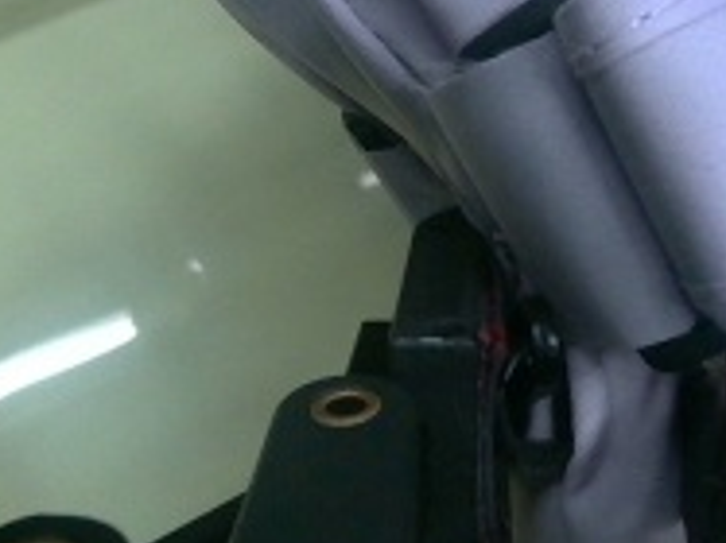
### the depth at pixel (429, 413)?
8.0 cm

### the depth at pixel (231, 296)?
25.5 cm

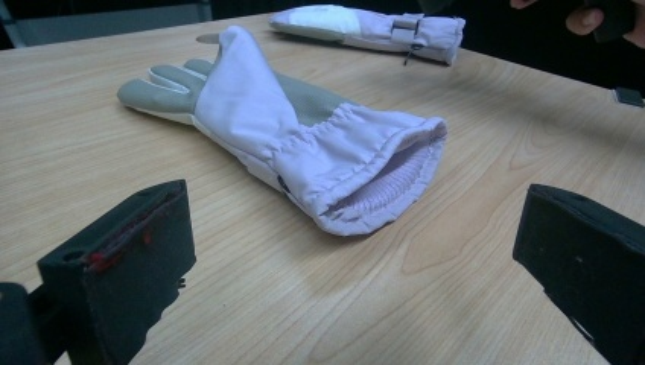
### the depth at pixel (84, 105)?
27.1 cm

### the depth at pixel (2, 257)?
15.0 cm

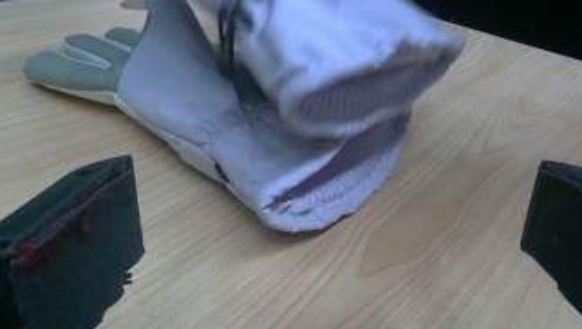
### the depth at pixel (226, 286)?
15.2 cm

### the depth at pixel (293, 185)?
16.3 cm

